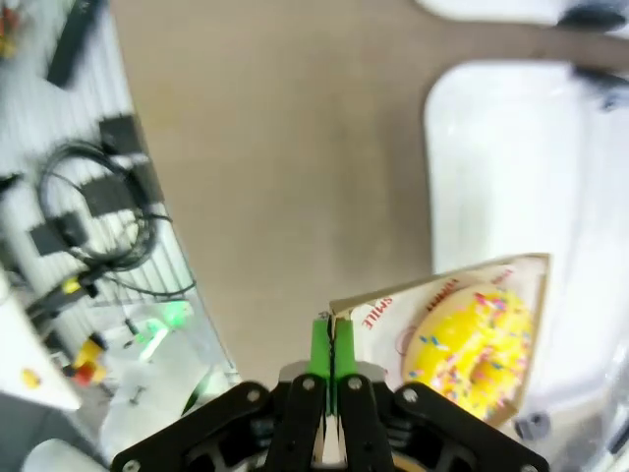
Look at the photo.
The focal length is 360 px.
(1) Let me know the depth of the carton at (378, 336). In cm, please.
Solution: around 16.2 cm
(2) Let me know the depth of point (398, 324). In cm, please.
Solution: around 16.3 cm
(3) Let me know the depth of point (494, 164). In cm, please.
Solution: around 28.0 cm
(4) Let me know the depth of point (452, 429). In cm, please.
Solution: around 8.0 cm
(5) Let me know the depth of point (311, 134). In cm, please.
Solution: around 28.4 cm
(6) Let me know the depth of point (457, 357). In cm, please.
Solution: around 15.5 cm
(7) For this image, determine the depth of point (92, 211). In cm, please.
Solution: around 48.8 cm
(8) What distance is point (545, 160) from the camera at, in cm?
Solution: around 27.2 cm
